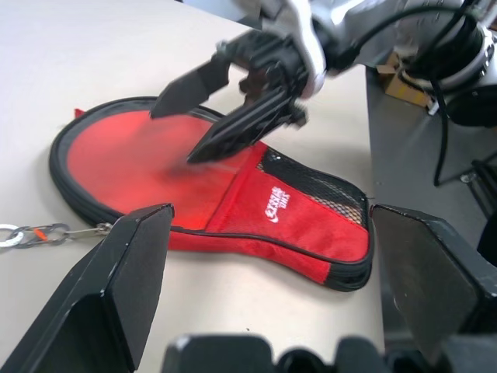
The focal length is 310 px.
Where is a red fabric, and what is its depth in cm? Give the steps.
Location: (144, 178)
Opposite edges: (72, 144), (230, 182)
Size in the image = √((230 − 72)² + (182 − 144)²) = 163 px
True size ≈ 13.4 cm
Distance from the camera = focal length × true size ÷ size in the image = 310 × 13.4 ÷ 163 = 25.5 cm
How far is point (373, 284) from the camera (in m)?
0.230
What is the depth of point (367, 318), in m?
0.208
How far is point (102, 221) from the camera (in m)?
0.205
